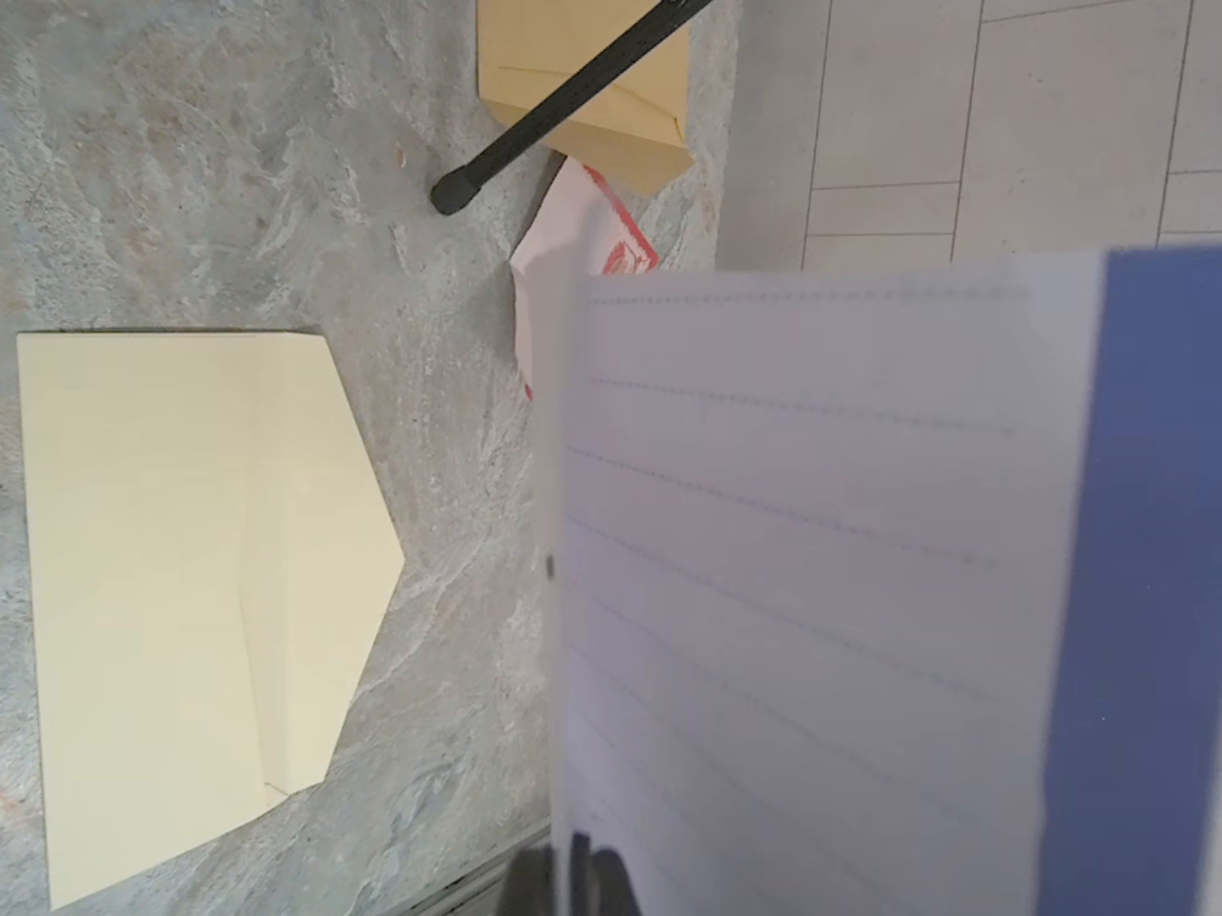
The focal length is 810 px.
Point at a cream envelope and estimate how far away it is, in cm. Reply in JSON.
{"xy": [213, 540], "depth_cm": 36.5}
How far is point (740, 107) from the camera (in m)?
0.744
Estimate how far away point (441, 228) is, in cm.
44.5
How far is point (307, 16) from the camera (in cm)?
36.9
